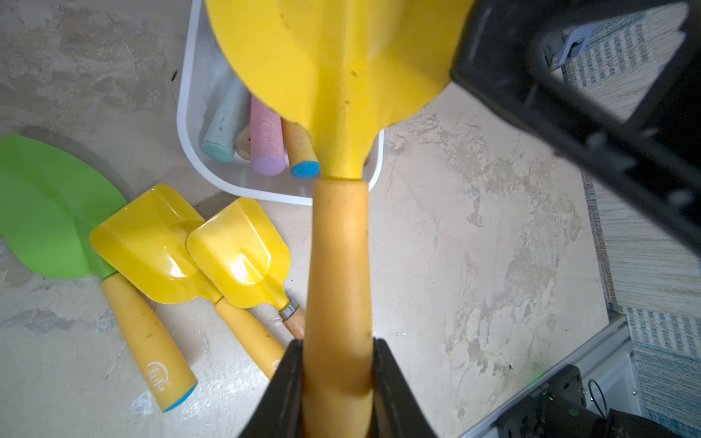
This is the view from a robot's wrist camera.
est. distance the spot at pixel (411, 348) to the yellow plastic shovel at (333, 76) (millimetres) = 306
est. distance the spot at pixel (573, 298) to the spot at pixel (624, 60) (millimetres) = 427
est. distance the spot at pixel (84, 171) to the spot at pixel (406, 362) (millimetres) = 350
est. distance the spot at pixel (606, 334) to the spot at pixel (342, 85) (millimetres) = 693
the yellow plastic shovel at (333, 76) distance to camera (millimetres) = 76
the spot at pixel (406, 362) observed depth (millimetres) = 291
the spot at pixel (606, 334) depth estimate (millimetres) = 467
